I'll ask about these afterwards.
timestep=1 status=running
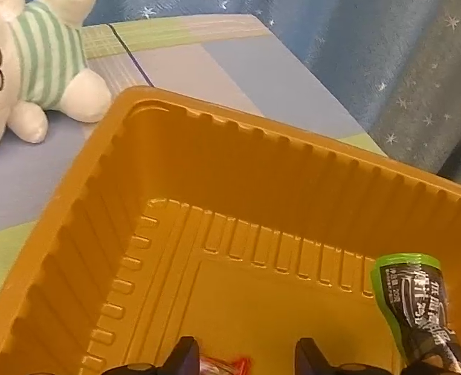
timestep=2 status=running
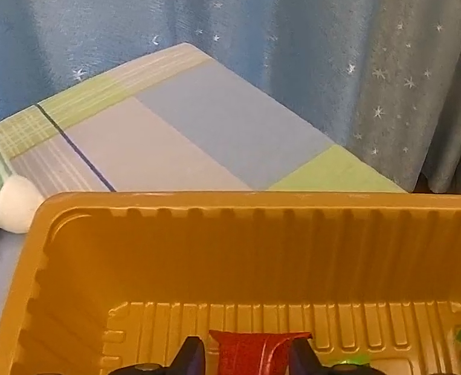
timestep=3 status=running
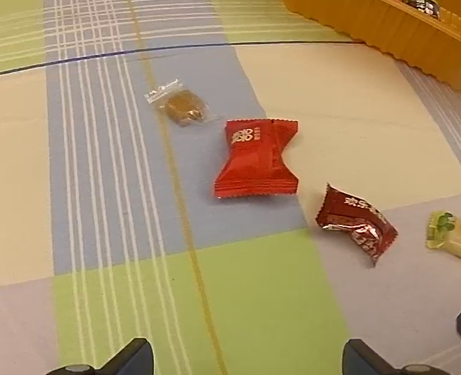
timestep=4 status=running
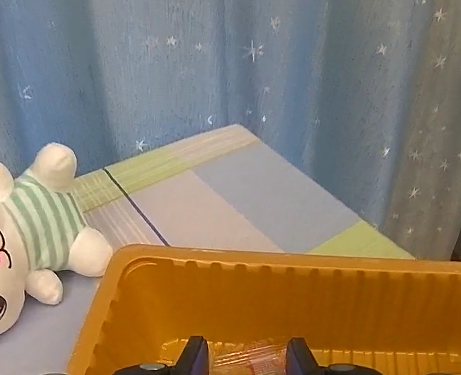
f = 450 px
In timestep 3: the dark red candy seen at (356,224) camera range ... 10.1 in
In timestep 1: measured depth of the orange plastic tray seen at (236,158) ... 10.7 in
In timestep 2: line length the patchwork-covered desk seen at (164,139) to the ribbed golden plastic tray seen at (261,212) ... 6.6 in
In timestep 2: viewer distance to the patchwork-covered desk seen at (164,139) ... 14.3 in
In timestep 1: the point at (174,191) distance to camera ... 11.4 in
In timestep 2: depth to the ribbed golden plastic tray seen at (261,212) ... 8.6 in
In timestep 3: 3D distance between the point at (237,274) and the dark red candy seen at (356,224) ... 3.0 in
